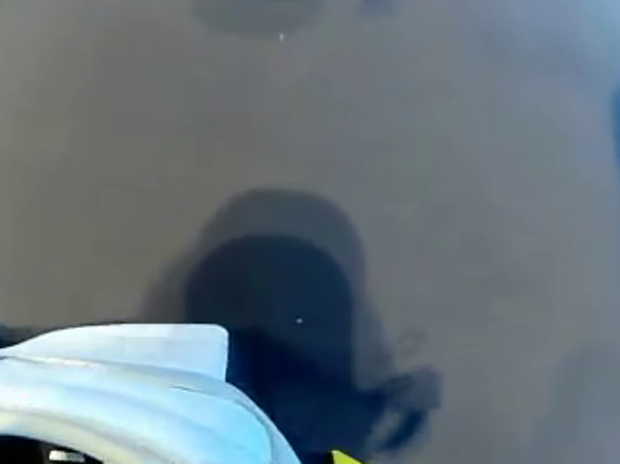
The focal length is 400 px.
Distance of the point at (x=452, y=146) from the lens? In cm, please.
18.9 centimeters
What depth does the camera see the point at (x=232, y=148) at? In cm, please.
17.5 centimeters
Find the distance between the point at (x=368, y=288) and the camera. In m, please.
0.170 meters
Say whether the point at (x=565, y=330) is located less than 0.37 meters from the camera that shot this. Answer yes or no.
Yes
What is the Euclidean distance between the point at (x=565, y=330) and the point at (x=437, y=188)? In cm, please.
10.4 centimeters
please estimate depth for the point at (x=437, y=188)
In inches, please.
7.2 inches
